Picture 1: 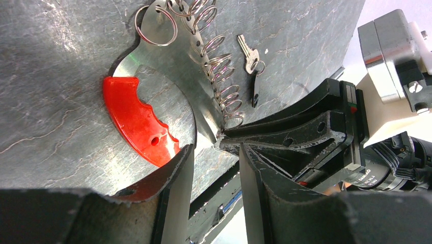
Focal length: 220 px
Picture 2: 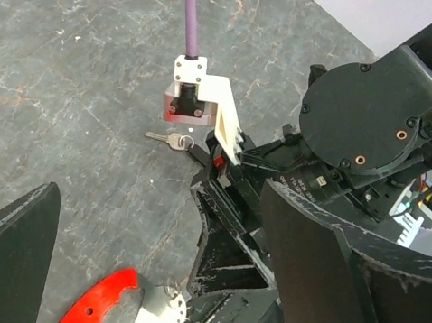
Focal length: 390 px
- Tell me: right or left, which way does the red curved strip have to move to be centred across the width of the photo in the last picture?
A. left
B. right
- B.
